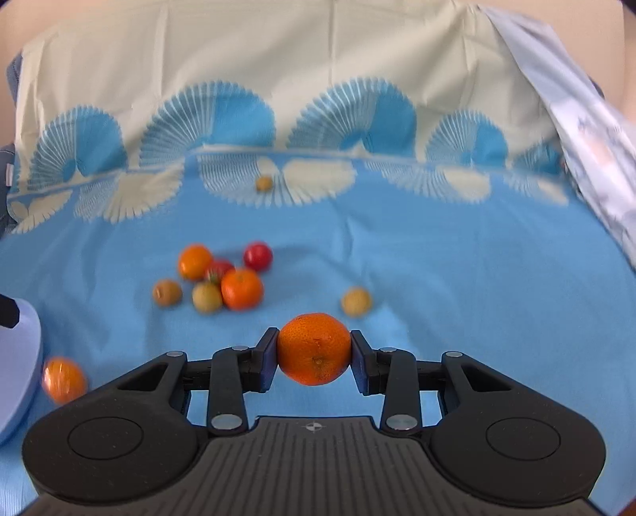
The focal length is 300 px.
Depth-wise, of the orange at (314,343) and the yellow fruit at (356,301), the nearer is the orange.
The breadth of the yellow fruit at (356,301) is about 1.0 inches.
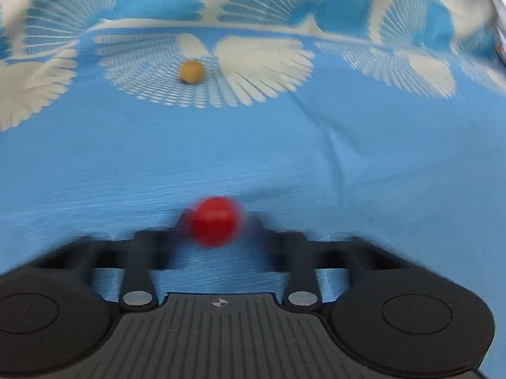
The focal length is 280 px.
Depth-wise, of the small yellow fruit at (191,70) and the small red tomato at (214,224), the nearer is the small red tomato.
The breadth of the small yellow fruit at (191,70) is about 1.1 inches.
